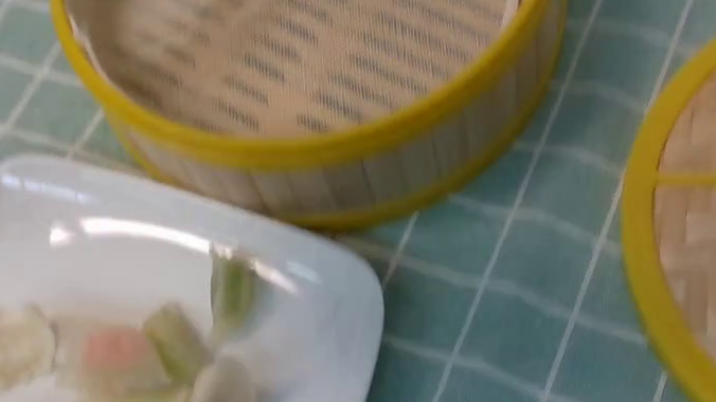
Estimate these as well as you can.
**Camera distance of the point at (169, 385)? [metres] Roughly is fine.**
Approximately 0.45 meters.

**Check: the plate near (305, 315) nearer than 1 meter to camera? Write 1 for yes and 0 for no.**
1

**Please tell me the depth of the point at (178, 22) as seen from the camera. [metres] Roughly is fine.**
Approximately 0.52 meters.

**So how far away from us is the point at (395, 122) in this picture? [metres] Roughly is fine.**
Approximately 0.43 meters.

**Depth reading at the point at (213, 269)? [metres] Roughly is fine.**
Approximately 0.48 meters.

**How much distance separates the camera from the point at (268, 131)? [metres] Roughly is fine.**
Approximately 0.49 meters.

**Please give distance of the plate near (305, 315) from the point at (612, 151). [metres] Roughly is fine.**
Approximately 0.17 meters.

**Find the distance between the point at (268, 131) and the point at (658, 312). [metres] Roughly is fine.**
Approximately 0.21 meters.

